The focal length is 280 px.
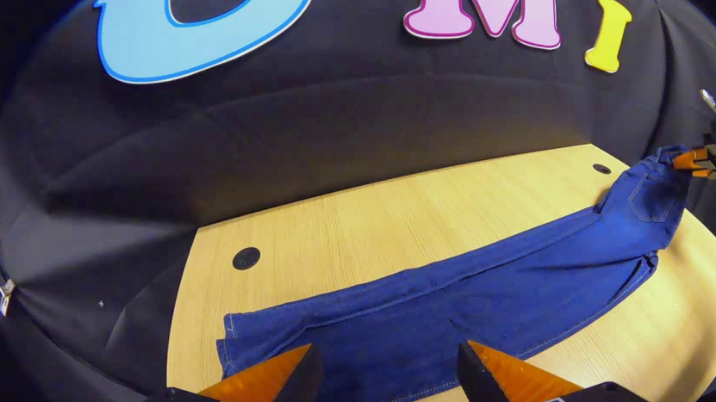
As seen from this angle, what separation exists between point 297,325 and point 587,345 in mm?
370

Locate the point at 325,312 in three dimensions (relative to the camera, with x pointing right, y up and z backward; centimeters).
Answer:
(-4.4, -15.8, -31.8)

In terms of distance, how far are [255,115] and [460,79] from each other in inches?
13.38

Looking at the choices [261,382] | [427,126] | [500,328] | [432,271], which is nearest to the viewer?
[261,382]

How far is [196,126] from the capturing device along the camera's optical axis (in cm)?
35.0

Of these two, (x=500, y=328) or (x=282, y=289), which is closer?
(x=500, y=328)

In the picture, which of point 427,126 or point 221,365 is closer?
point 221,365

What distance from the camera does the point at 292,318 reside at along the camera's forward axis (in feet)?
1.041

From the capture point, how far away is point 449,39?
13.73 inches

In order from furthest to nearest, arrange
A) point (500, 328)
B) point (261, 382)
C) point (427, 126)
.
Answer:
point (427, 126) > point (500, 328) > point (261, 382)

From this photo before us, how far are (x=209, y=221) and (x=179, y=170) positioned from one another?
150mm

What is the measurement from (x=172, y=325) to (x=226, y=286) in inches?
5.08

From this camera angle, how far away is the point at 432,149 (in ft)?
1.700

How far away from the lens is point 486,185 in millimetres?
505

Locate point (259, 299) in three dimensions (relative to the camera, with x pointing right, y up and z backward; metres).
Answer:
(-0.147, -0.157, -0.360)

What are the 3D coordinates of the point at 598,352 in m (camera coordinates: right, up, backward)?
(0.288, -0.203, -0.186)

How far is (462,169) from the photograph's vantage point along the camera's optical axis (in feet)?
1.845

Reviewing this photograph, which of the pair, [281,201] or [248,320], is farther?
[281,201]

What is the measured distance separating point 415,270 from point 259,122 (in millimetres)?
332

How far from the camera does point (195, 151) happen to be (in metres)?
0.381

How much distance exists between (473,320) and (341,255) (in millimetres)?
220

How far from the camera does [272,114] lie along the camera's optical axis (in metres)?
0.378

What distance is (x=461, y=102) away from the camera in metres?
0.447
